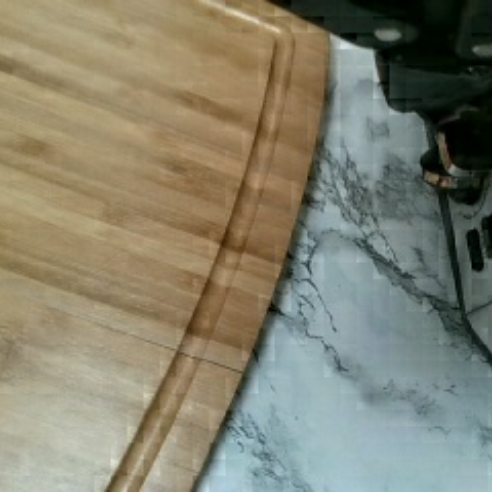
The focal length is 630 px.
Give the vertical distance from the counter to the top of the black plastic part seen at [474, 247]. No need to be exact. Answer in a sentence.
Measured up from the counter, the highest point of the black plastic part seen at [474, 247] is at 5 centimetres.
